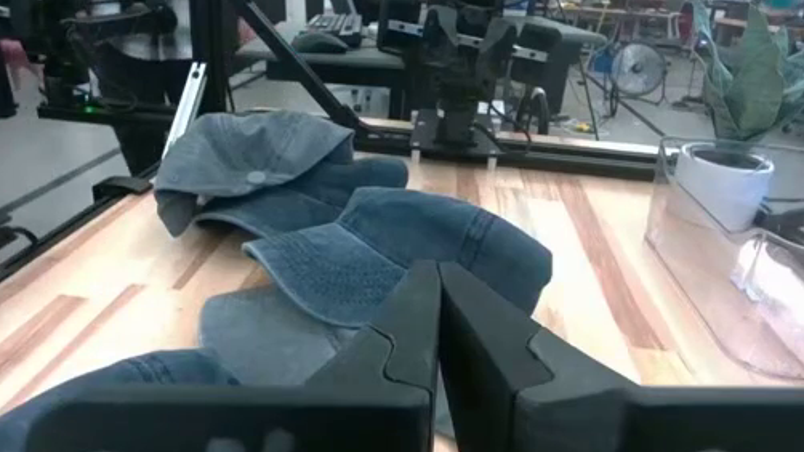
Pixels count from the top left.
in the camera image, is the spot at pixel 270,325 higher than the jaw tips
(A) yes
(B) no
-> (B)
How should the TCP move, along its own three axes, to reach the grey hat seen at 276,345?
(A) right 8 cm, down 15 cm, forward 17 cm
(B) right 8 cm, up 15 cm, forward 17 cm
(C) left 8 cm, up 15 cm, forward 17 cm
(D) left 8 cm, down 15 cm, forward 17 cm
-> (D)
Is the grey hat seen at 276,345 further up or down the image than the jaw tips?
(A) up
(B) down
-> (B)
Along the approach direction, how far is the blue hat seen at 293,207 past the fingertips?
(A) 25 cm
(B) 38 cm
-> (B)
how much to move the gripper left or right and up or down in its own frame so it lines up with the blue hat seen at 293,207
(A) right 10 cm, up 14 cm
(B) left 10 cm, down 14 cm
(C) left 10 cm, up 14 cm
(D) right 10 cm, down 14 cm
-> (B)
